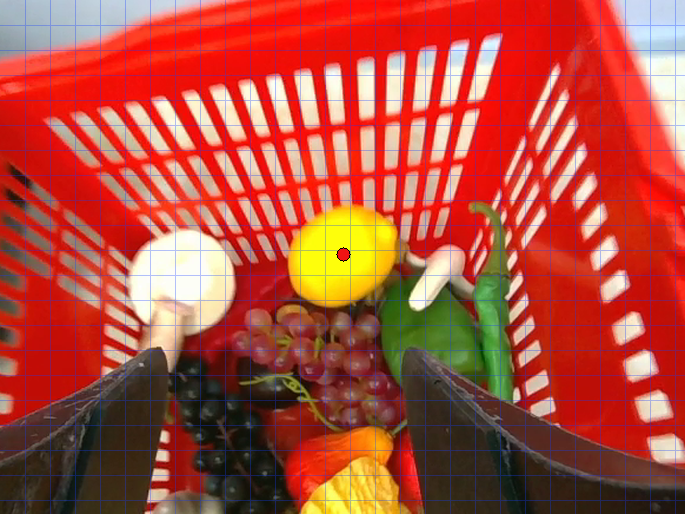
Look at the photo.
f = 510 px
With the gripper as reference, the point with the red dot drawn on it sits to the right.
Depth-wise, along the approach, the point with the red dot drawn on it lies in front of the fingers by 6.3 inches.
